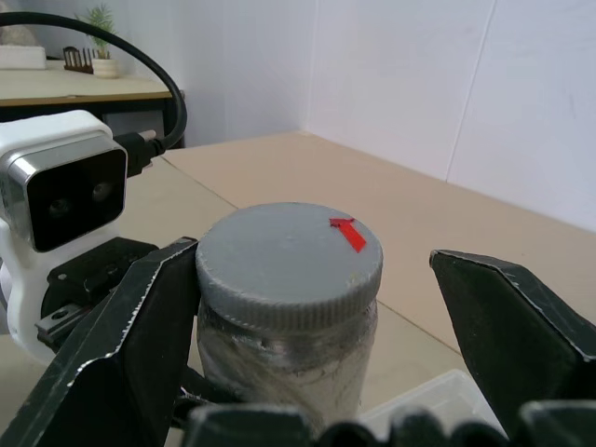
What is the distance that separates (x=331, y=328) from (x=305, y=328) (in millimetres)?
14

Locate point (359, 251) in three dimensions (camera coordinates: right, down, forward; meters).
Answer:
(0.017, 0.008, 0.096)

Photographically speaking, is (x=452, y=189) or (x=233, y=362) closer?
(x=233, y=362)

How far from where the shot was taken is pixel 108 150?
145 millimetres

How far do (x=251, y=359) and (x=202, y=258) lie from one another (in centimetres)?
2.8

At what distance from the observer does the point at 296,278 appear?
3.14 inches

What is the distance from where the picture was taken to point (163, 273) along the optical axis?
74 mm

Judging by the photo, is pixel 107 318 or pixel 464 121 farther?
pixel 464 121

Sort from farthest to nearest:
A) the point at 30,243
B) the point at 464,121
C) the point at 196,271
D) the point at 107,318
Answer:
the point at 464,121
the point at 30,243
the point at 196,271
the point at 107,318

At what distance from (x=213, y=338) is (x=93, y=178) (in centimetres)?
9.1

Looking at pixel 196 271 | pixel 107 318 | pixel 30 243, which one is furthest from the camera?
pixel 30 243

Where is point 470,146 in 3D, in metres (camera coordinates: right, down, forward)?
(0.319, -0.136, 0.657)

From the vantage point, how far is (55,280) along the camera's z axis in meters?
0.15

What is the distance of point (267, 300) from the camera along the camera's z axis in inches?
2.95

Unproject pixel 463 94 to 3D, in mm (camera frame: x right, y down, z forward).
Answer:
(300, -226, 644)

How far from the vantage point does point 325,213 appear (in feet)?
0.34

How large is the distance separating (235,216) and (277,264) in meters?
0.02

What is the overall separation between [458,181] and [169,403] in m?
0.71

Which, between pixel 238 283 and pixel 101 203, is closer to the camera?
pixel 238 283

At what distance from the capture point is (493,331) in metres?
0.07

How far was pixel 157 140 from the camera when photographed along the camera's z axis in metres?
0.18

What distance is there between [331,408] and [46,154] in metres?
0.13

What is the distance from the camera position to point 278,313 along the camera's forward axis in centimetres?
7.4
